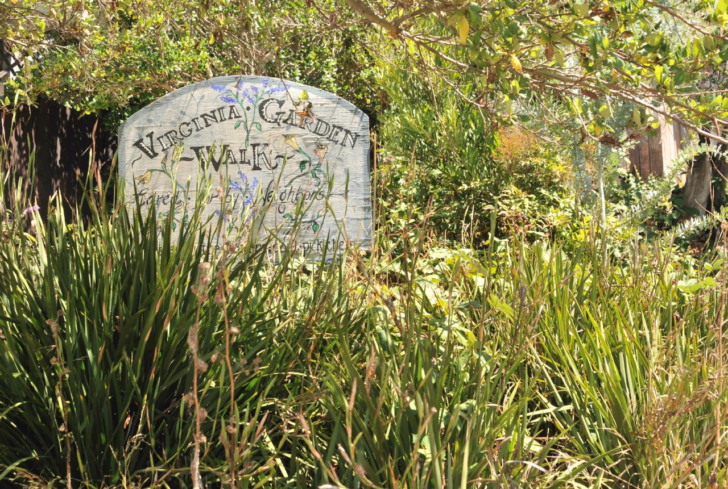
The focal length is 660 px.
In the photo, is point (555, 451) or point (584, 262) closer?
point (555, 451)

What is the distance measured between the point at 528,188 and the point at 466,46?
3.85m

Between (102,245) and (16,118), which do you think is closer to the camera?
(102,245)

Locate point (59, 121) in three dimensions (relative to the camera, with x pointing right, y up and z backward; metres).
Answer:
(-3.57, 1.45, -7.77)

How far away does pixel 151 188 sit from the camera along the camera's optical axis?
14.7ft

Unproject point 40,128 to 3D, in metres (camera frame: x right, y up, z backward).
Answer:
(-3.59, 1.29, -7.34)

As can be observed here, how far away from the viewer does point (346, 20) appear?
4902 mm

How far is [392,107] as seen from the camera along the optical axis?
6.26 m

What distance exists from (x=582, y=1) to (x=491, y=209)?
3113 millimetres

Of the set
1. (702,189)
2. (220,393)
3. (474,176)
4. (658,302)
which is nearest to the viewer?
(220,393)

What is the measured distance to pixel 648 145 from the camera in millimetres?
9766

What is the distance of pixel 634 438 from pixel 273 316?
130 centimetres

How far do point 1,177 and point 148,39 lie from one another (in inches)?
224

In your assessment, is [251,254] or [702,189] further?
[702,189]

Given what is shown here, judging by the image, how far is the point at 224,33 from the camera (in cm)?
474

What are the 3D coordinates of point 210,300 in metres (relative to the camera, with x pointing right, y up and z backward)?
(-0.51, -0.19, -2.21)

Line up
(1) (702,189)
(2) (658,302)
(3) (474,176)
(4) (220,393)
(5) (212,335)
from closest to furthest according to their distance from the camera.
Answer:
(4) (220,393) → (5) (212,335) → (2) (658,302) → (3) (474,176) → (1) (702,189)

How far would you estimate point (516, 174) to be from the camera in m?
5.93

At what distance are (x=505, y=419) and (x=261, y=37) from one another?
4.12m

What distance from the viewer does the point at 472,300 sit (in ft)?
8.48

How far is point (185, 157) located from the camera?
4512mm

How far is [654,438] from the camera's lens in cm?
196

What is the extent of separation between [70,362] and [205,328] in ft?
1.38
